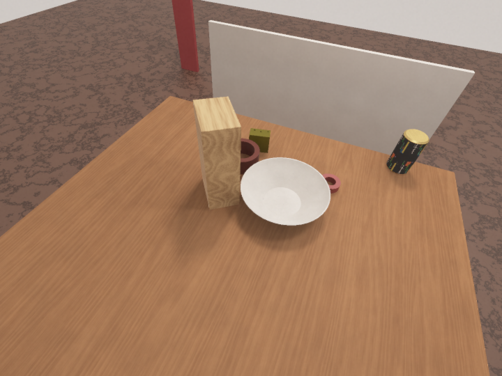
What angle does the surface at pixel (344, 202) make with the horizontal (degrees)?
Roughly 0 deg.
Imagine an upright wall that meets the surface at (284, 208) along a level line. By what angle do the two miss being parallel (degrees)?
Roughly 90 deg.
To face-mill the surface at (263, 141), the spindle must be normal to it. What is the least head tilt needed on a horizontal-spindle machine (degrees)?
Roughly 0 deg.
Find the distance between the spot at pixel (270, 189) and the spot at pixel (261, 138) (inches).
Roughly 6.6 inches.
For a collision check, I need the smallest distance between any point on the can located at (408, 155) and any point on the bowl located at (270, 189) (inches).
Roughly 9.9 inches.
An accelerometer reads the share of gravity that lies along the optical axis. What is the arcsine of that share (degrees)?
Roughly 48 deg.
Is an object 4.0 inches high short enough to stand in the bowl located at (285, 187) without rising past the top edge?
No.
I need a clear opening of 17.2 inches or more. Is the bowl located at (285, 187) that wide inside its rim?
No.
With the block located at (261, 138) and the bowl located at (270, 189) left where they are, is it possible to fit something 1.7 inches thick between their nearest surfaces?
Yes.
